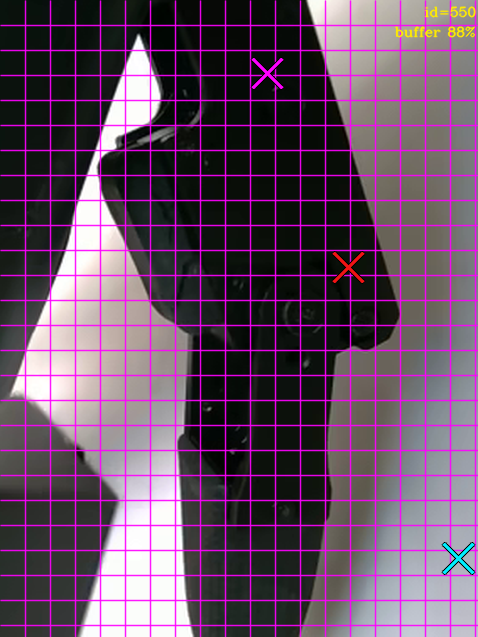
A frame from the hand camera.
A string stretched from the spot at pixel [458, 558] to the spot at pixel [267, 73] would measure 7.6 cm.
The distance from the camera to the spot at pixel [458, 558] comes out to 10.3 cm.
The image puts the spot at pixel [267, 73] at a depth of 7.8 cm.
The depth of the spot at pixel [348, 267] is 8.8 cm.
